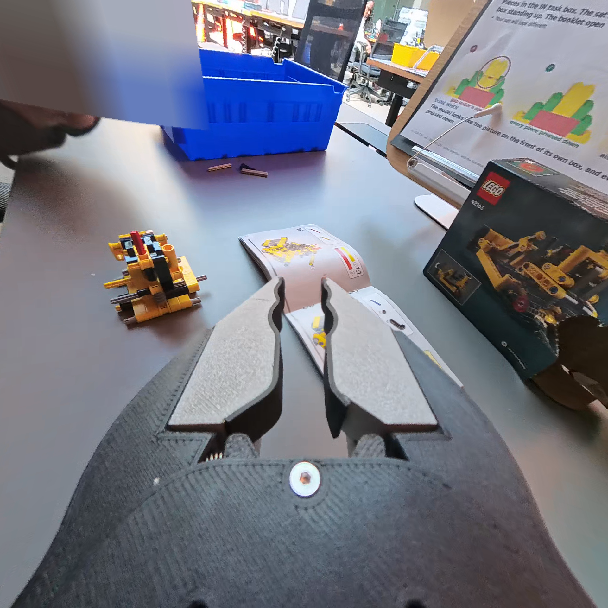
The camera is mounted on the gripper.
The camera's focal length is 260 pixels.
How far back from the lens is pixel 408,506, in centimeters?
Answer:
Close to 4.6 cm.
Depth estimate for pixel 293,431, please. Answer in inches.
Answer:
That's 6.5 in.
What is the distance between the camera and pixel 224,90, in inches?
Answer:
Around 13.4 in.
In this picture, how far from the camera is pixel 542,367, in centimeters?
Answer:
It's 19.8 cm away.
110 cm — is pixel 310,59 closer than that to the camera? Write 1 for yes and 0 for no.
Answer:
0
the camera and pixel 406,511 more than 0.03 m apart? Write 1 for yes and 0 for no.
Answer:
1
